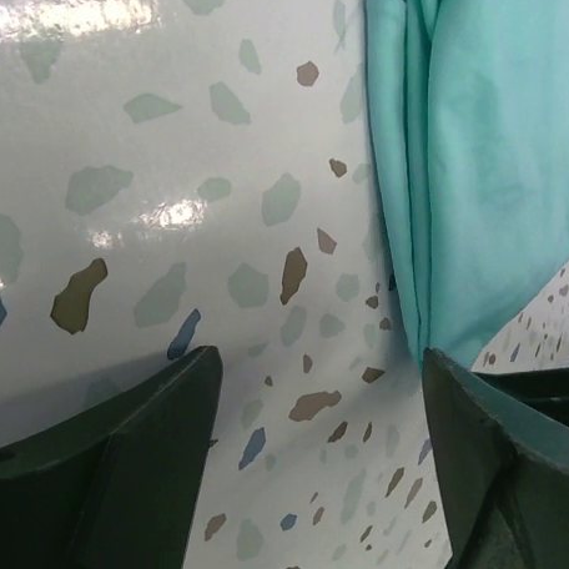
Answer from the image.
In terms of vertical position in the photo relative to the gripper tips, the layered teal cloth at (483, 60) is further up.
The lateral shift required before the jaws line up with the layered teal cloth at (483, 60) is 63 millimeters to the right.
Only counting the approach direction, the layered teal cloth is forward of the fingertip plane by 110 millimeters.
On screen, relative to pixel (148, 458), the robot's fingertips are higher.
